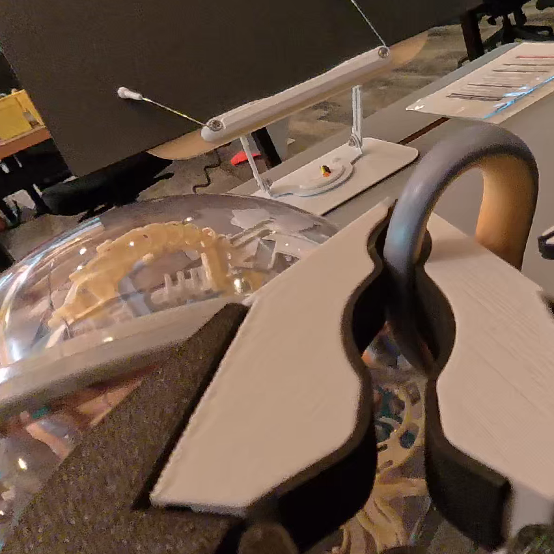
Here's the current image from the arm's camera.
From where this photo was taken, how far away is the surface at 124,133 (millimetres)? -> 546 mm.
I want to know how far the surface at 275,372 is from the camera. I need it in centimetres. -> 8 cm.
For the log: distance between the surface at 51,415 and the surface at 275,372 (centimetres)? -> 10 cm.
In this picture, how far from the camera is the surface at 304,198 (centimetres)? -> 66 cm.
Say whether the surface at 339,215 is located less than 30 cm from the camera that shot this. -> Nope.
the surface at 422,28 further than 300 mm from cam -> Yep.
